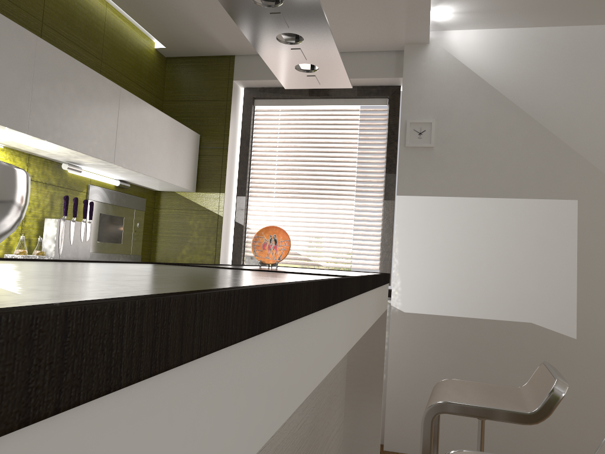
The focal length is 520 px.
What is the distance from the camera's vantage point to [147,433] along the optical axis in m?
0.36

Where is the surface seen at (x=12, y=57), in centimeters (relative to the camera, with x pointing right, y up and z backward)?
(-118, 69, -213)

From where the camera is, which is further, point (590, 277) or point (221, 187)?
point (221, 187)

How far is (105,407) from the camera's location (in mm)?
308

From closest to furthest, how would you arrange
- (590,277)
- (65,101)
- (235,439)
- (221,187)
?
(235,439)
(65,101)
(590,277)
(221,187)

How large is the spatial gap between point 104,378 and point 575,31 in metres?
3.75

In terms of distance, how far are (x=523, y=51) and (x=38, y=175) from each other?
2.99m

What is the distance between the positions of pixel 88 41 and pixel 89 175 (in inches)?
31.4

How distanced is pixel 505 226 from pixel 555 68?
1.04 meters

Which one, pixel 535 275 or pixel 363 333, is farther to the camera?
pixel 535 275

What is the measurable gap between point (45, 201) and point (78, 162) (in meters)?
0.27

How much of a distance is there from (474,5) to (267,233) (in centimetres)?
194

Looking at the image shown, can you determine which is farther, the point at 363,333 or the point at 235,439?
the point at 363,333

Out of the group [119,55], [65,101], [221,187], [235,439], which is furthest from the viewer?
[221,187]

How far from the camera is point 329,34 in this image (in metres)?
1.88

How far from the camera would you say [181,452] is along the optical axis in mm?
413

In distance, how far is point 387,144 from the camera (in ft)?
12.4

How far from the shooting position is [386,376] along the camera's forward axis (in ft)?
11.4

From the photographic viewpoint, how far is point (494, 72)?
3.38 meters

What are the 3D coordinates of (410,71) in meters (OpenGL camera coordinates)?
(0.72, 1.04, -3.50)

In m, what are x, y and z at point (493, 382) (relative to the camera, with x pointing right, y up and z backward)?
(1.18, -0.96, -3.24)

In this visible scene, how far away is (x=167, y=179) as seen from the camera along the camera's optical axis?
3.45m

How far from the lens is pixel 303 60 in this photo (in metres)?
2.13
